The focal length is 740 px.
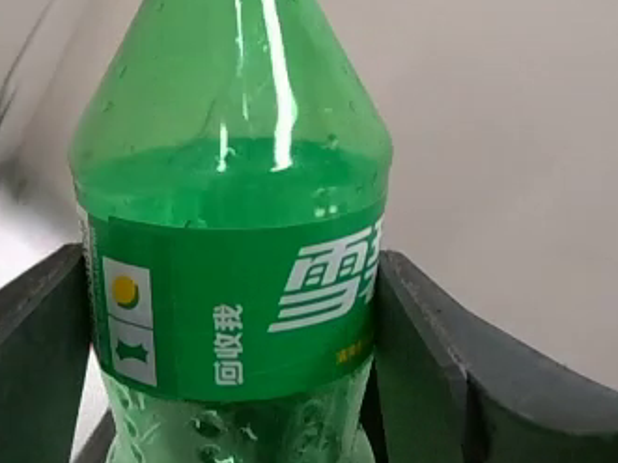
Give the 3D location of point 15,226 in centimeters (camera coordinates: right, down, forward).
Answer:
(-30.7, -0.5, 75.0)

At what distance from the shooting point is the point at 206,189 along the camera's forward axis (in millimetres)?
106

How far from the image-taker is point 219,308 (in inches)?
4.40

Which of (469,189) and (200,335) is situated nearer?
(200,335)

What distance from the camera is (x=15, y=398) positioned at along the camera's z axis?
0.319 ft

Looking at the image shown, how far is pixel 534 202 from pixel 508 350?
588 mm

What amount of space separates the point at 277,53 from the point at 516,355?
0.05 meters

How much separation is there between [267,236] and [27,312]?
1.43 inches

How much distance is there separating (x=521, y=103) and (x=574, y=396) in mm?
578

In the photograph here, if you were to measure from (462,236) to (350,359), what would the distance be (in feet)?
1.91

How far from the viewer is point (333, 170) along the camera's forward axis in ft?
0.36

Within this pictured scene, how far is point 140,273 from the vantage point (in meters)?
0.11

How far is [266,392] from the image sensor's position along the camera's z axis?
0.12m

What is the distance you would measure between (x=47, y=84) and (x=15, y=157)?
10.6 centimetres

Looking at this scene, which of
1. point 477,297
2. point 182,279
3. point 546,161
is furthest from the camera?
point 477,297

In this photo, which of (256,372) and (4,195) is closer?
(256,372)

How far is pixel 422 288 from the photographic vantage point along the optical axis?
0.396ft

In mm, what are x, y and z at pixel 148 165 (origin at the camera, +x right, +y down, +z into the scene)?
(-24, -10, 108)

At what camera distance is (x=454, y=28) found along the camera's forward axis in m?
0.61

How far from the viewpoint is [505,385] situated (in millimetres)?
81

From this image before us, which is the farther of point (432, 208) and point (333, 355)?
point (432, 208)

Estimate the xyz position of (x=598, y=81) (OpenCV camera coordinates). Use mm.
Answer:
(229, -120, 588)

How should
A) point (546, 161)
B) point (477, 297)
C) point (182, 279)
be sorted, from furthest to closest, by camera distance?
point (477, 297) → point (546, 161) → point (182, 279)
